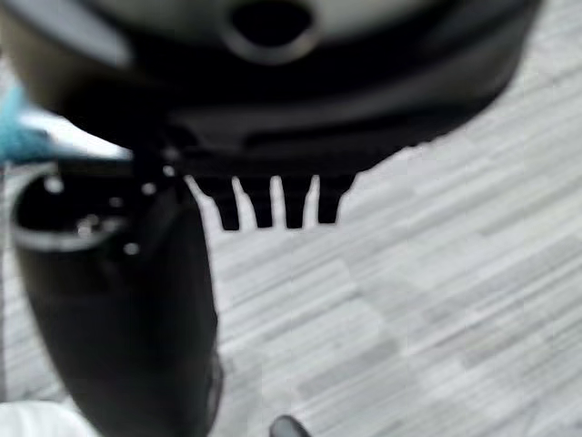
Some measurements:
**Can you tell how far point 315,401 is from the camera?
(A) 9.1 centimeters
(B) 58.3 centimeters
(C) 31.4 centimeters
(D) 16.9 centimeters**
(B) 58.3 centimeters

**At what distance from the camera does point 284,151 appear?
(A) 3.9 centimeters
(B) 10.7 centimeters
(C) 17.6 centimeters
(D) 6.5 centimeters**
(D) 6.5 centimeters

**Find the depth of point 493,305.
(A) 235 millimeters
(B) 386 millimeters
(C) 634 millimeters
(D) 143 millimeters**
(C) 634 millimeters

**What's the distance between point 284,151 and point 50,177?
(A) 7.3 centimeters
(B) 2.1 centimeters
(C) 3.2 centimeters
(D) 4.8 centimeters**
(A) 7.3 centimeters

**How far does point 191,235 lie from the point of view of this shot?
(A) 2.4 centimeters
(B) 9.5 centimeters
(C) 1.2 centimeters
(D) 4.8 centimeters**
(B) 9.5 centimeters

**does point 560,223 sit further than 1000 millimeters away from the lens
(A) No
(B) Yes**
(A) No

